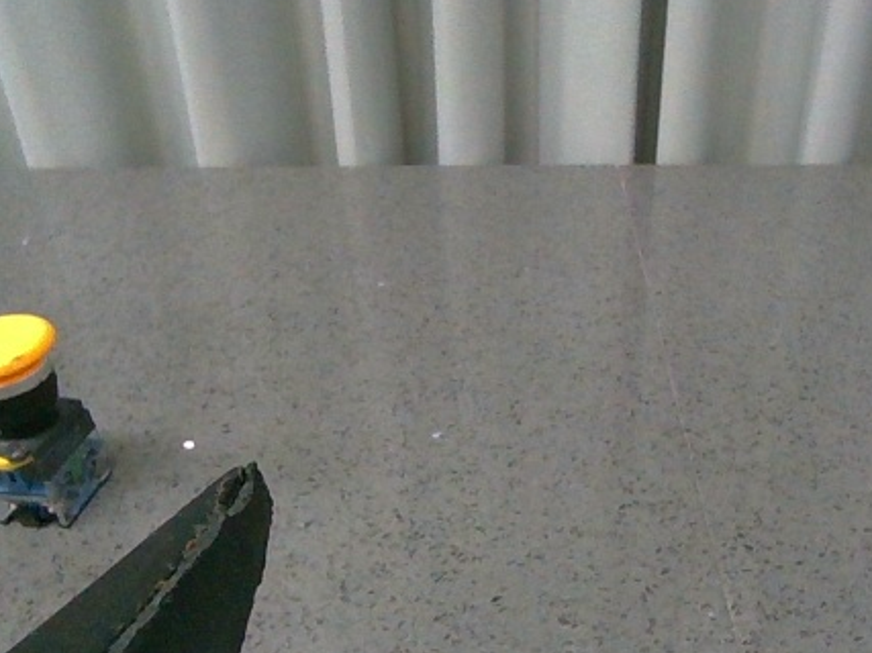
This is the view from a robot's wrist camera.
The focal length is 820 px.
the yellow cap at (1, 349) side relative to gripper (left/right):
left
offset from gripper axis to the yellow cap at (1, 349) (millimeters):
189 left, then 89 down
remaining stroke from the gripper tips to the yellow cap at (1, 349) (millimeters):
165
